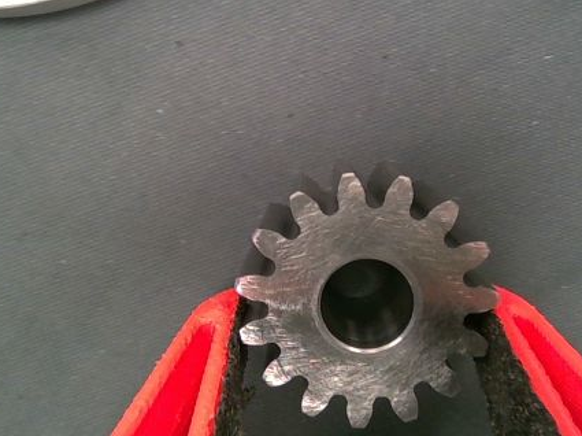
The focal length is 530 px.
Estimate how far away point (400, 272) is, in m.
0.089
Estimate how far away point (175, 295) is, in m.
0.109
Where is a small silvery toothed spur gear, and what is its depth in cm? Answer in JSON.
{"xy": [366, 295], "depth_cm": 9.5}
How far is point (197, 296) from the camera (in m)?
0.109
